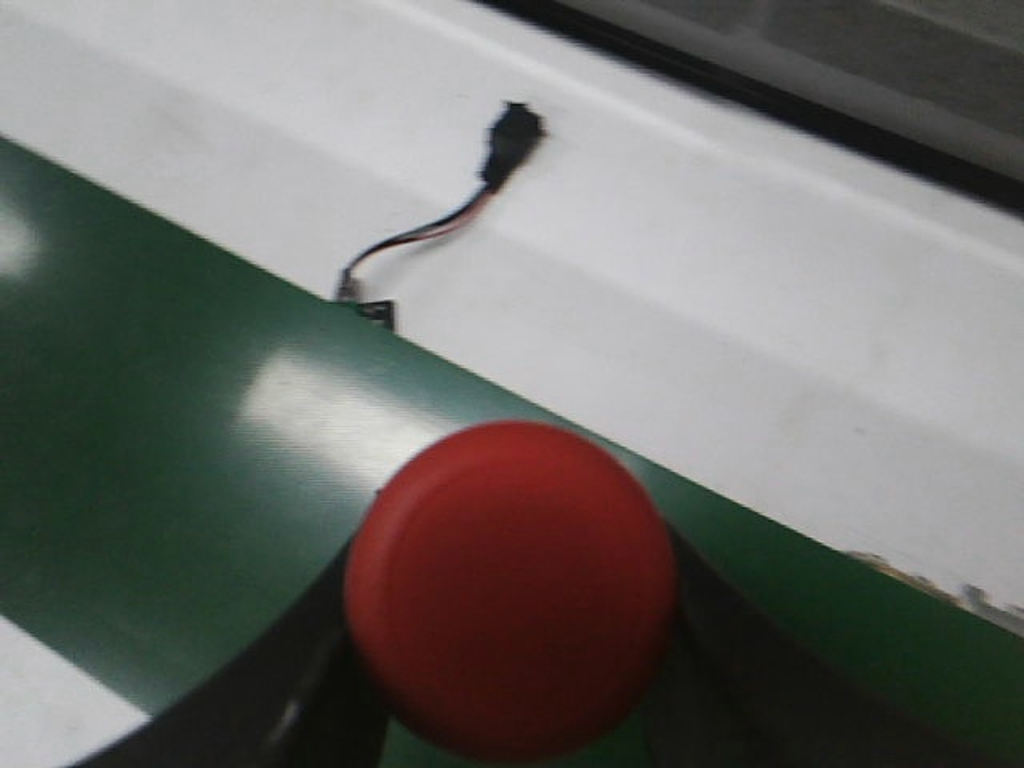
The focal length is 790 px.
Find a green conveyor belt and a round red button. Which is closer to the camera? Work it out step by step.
Green conveyor belt: at (178, 464), depth ≈ 27.9 cm
Round red button: at (509, 584), depth ≈ 8.4 cm
Comparison: 8.4 < 27.9
Closer to the camera: round red button
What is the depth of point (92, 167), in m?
0.391
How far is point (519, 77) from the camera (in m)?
0.382
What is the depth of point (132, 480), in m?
0.280
